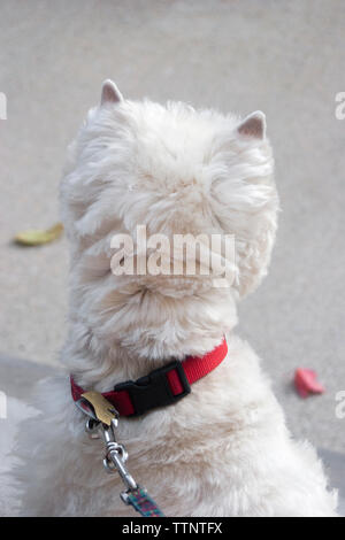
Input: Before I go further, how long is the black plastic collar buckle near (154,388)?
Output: 2 inches.
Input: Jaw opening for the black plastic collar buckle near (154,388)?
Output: 1 inch.
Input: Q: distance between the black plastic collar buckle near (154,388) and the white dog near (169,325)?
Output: 2 inches.
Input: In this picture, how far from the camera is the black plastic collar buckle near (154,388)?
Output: 28 inches.
